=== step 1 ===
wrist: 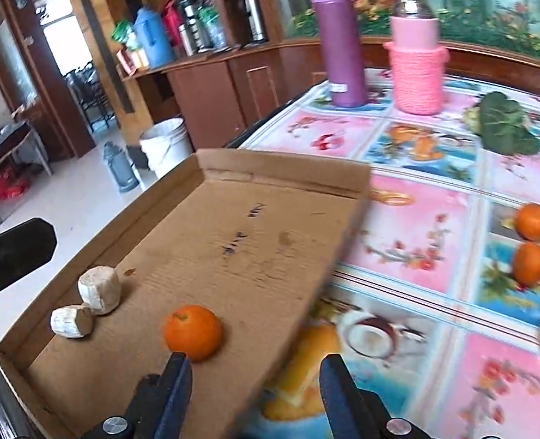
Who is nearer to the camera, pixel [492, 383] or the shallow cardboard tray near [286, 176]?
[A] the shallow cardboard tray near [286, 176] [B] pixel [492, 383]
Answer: B
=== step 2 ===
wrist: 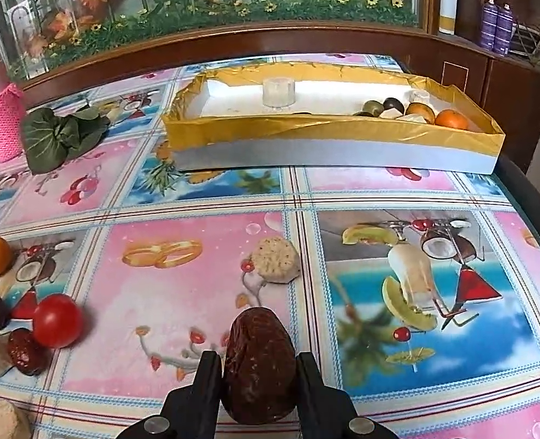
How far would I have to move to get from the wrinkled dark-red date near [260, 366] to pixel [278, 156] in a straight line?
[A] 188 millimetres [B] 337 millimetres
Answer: A
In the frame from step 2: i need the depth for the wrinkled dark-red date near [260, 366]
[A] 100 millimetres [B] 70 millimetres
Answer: A
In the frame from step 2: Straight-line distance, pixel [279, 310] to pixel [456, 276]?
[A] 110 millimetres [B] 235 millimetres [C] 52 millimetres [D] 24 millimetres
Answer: A
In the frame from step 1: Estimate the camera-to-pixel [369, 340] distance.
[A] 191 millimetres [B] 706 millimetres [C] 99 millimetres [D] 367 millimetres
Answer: A
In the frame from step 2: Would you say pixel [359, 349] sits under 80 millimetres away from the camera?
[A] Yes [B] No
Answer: B
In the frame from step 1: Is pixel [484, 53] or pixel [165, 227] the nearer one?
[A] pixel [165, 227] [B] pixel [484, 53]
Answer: A
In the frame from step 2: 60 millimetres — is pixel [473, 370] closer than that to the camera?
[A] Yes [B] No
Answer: B
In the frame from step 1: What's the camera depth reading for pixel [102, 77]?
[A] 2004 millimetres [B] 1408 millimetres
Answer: A
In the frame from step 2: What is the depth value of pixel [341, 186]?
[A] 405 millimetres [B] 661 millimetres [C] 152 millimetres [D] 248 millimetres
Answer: D
